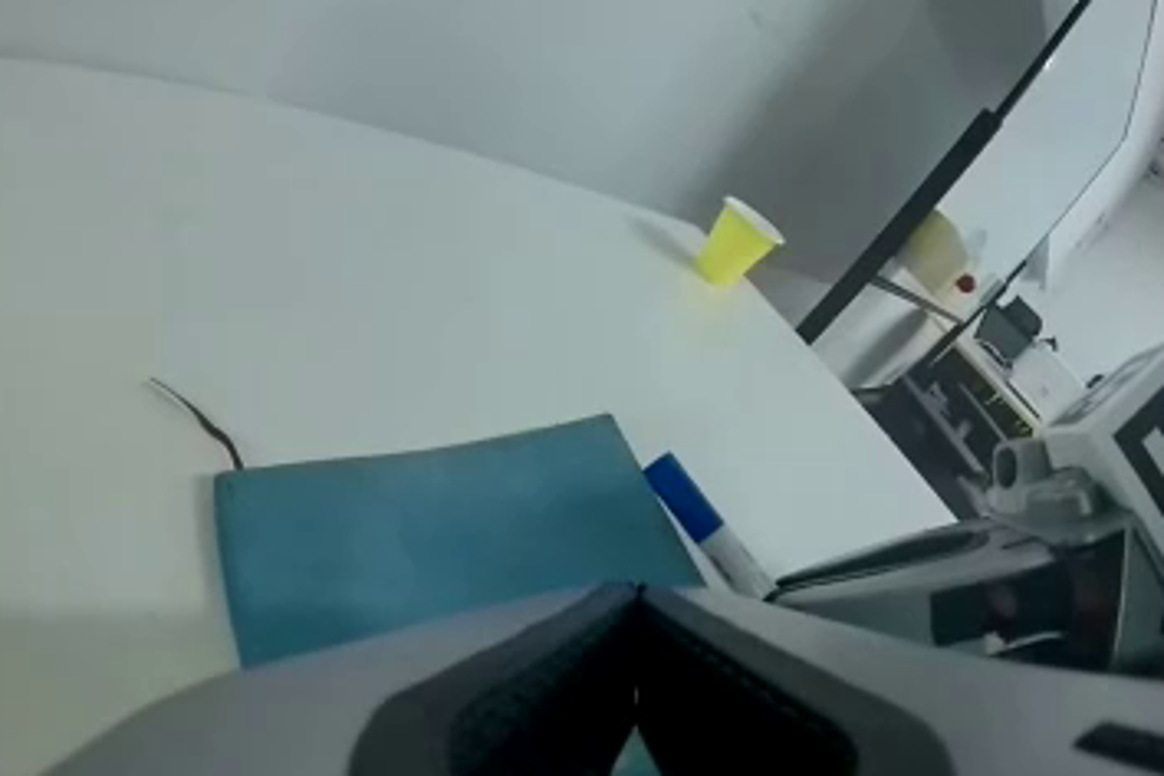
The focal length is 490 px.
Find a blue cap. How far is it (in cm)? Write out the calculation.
Pixel: (675, 488)
Edges: (654, 461), (710, 534)
Span in the image = √((710 - 654)² + (534 - 461)²) = 92 px
Actual span ≈ 3.9 cm
Depth = focal length · actual span / span in the image = 490 · 3.9 / 92 = 20.8 cm
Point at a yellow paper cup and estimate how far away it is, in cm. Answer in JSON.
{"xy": [741, 235], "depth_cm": 48.8}
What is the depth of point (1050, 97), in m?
0.672
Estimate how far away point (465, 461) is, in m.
0.177
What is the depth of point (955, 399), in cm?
119.1
